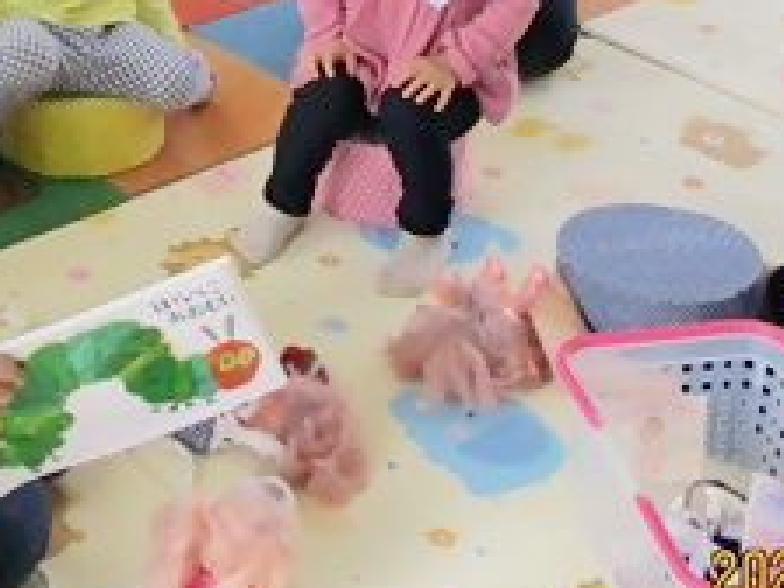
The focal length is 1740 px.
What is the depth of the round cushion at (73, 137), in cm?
258.4
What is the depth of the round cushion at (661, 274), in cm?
210.4
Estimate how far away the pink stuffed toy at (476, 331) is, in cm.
212.7
